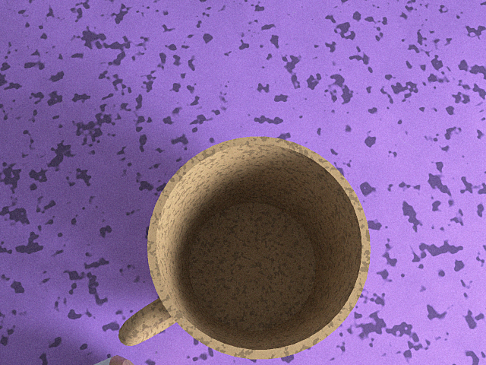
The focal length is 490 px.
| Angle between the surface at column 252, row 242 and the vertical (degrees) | 90 |
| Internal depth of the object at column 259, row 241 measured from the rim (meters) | 0.095 |
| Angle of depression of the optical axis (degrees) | 75 |
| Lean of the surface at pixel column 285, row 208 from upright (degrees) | 5 |
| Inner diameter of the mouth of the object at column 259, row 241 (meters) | 0.087 |
